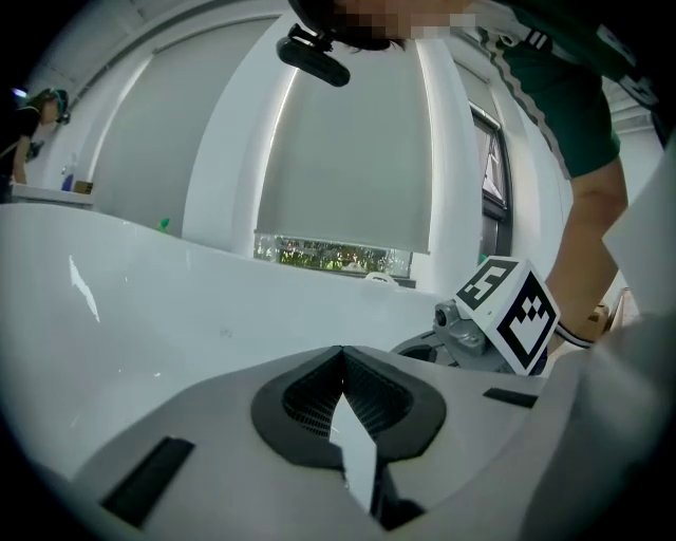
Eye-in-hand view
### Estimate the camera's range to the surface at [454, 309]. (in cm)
12.8 centimetres

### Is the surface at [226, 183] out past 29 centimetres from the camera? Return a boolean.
True

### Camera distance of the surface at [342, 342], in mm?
367 millimetres

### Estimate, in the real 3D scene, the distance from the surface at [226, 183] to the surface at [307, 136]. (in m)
0.388 metres

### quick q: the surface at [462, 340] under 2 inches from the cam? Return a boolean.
False

